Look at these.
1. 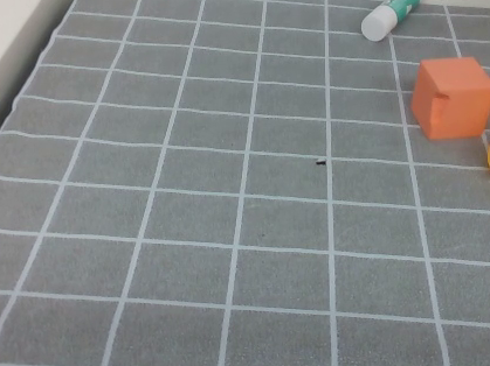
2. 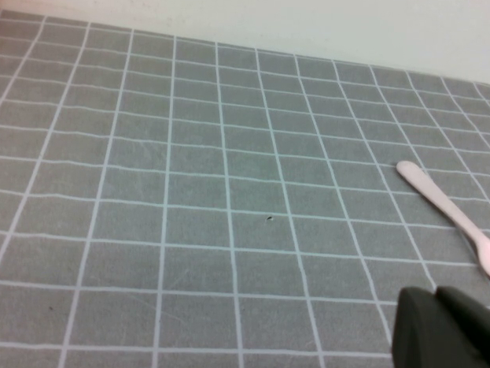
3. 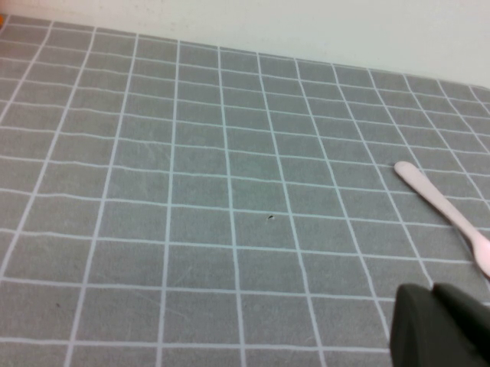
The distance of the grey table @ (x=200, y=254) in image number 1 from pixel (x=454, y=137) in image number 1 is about 20.0 centimeters.
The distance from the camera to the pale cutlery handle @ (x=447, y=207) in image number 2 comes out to 41.0 centimeters.
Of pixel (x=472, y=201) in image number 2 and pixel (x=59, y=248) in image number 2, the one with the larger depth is pixel (x=472, y=201) in image number 2.
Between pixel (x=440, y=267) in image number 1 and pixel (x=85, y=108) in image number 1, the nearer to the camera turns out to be pixel (x=440, y=267) in image number 1.
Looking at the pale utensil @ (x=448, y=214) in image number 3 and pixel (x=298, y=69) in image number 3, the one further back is pixel (x=298, y=69) in image number 3.
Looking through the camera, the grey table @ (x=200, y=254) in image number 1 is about 38.6 centimeters away.
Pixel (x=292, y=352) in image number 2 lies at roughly 28.5 centimeters from the camera.
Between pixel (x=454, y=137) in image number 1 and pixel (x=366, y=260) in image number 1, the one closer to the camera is pixel (x=366, y=260) in image number 1.
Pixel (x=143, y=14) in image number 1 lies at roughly 60.0 centimeters from the camera.
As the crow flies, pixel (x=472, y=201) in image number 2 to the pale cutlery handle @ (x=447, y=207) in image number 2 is 3.9 centimeters.
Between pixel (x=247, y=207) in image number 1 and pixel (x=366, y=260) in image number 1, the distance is 7.8 centimeters.
